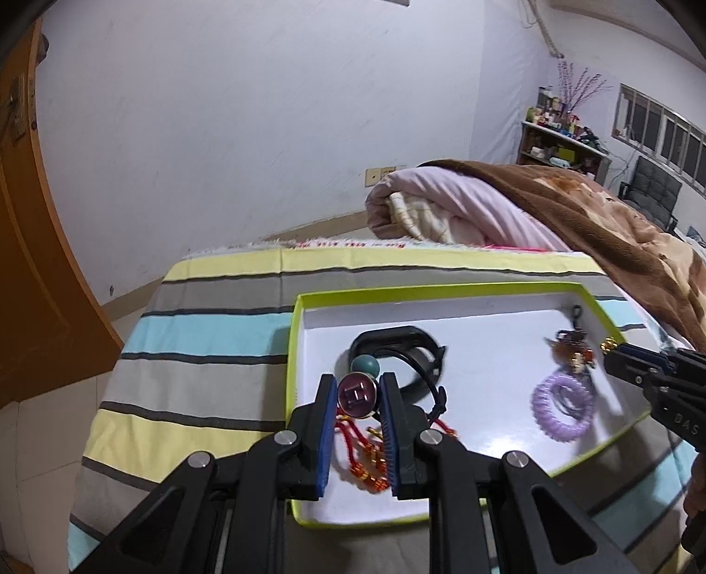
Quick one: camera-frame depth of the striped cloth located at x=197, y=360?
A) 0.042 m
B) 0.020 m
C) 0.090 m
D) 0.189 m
D)
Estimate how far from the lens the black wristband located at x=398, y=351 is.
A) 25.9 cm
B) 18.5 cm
B)
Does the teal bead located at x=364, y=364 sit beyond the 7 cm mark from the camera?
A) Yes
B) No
A)
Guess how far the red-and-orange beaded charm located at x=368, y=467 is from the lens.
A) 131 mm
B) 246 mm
A)
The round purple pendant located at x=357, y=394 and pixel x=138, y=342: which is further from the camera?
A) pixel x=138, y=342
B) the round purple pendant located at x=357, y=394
A)
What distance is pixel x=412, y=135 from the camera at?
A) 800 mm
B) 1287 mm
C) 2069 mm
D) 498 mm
B)
